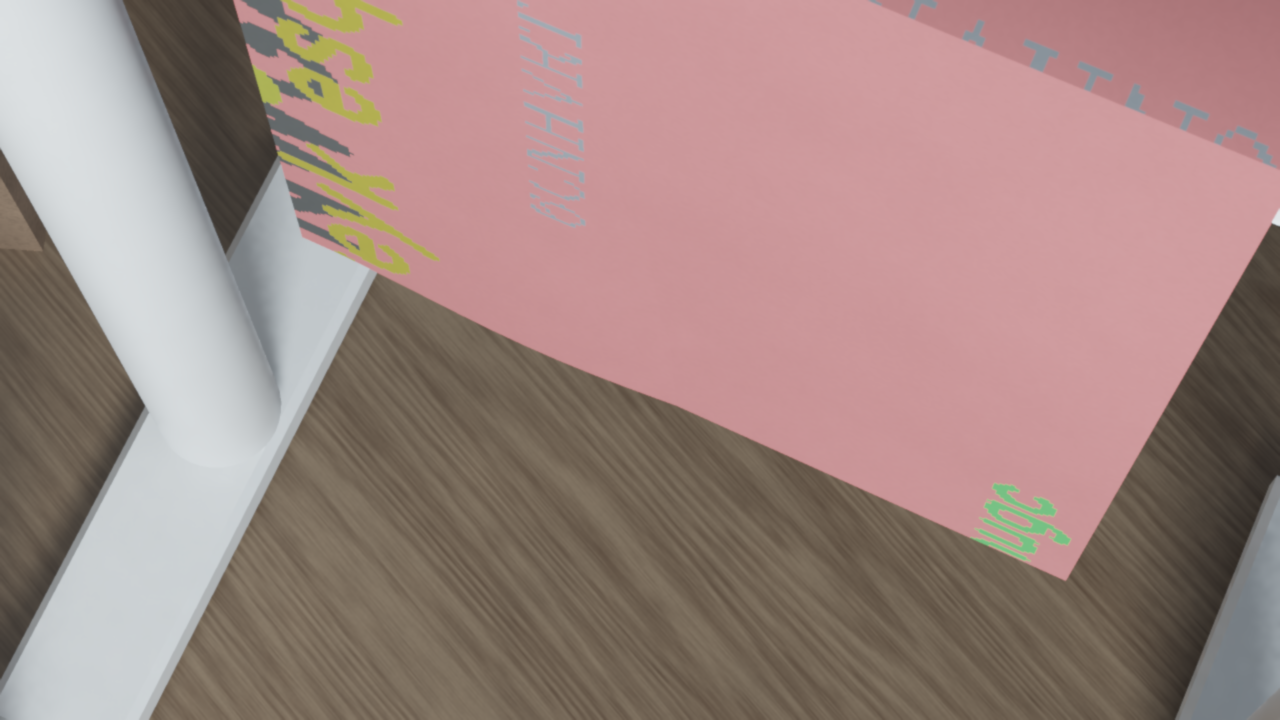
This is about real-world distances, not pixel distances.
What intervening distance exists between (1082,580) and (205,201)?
210 mm

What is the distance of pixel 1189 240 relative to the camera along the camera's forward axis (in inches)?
11.12

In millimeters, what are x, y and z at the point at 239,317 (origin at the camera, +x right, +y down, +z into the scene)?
(-77, -8, 559)

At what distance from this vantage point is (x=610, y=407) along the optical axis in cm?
63.5

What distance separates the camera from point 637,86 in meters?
0.307

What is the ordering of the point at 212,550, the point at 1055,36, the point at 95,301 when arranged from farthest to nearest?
the point at 212,550 > the point at 95,301 > the point at 1055,36

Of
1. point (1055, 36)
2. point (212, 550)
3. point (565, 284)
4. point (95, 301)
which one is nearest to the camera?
point (1055, 36)

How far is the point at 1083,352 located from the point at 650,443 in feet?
1.039

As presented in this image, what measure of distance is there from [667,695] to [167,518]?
0.112 meters

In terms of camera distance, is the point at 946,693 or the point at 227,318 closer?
the point at 227,318

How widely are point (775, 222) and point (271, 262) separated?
0.322 meters

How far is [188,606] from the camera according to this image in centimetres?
61.0

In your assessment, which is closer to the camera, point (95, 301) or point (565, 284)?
point (565, 284)

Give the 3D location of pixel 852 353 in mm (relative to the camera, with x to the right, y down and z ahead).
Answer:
(26, -1, 351)

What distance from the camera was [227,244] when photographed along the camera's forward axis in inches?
25.44

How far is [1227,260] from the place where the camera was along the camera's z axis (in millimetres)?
283

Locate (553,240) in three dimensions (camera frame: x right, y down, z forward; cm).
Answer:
(-1.1, -1.5, 36.1)

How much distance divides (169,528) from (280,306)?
54mm

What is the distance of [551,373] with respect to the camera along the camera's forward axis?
0.637 metres

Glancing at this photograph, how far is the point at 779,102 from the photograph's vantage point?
29.5 centimetres

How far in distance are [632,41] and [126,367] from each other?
28.6 cm

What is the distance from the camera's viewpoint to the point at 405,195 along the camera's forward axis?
0.371 meters

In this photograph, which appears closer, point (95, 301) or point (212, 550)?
point (95, 301)
